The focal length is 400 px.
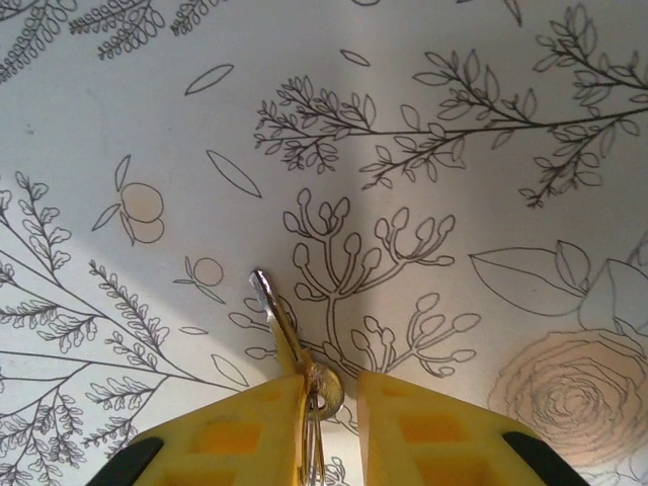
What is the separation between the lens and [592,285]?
8.2 cm

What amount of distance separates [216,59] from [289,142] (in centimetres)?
2.1

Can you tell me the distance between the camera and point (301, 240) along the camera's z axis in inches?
3.31

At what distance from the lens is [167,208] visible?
3.33 inches

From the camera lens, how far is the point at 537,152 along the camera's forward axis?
0.075 metres

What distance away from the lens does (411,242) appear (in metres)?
0.082

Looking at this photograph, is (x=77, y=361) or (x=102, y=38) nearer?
(x=102, y=38)

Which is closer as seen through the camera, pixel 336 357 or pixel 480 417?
pixel 480 417

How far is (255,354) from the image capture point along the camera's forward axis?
3.68 inches

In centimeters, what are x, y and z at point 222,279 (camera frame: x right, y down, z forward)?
(-2.3, 0.8, 8.8)

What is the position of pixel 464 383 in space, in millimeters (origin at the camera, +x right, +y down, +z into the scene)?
(32, 33, 91)

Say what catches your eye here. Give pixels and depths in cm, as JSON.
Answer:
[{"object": "small thin dark metal key", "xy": [289, 339], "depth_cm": 9.1}, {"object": "floral desk", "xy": [456, 203], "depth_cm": 7.9}]

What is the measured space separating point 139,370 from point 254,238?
0.047 metres

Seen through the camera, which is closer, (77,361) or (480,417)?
(480,417)

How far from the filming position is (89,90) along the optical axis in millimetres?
78

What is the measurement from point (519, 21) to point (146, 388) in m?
0.114

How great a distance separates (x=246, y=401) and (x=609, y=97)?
0.289 ft

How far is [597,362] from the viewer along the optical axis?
0.087 m
